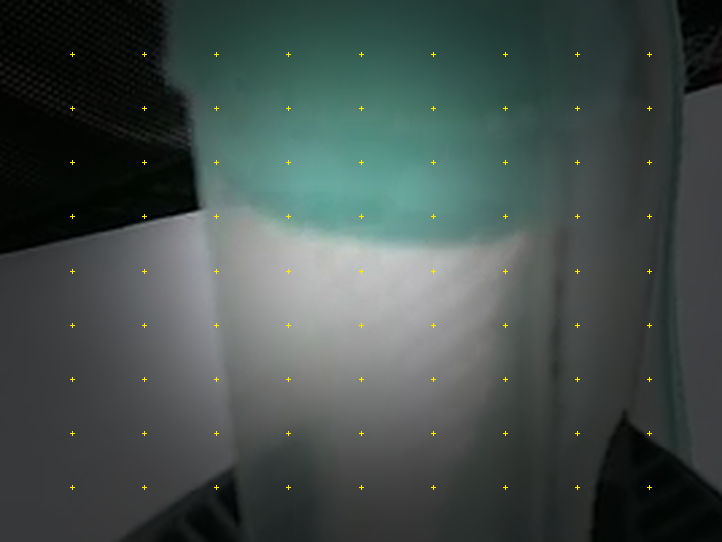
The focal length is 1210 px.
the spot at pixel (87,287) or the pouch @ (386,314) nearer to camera pouch @ (386,314)
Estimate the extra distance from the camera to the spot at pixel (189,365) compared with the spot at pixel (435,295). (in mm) 305
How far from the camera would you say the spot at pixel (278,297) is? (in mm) 95
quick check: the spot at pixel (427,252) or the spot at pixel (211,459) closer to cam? spot at pixel (427,252)
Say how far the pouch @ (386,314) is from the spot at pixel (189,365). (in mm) 311
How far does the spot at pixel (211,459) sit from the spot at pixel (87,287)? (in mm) 116
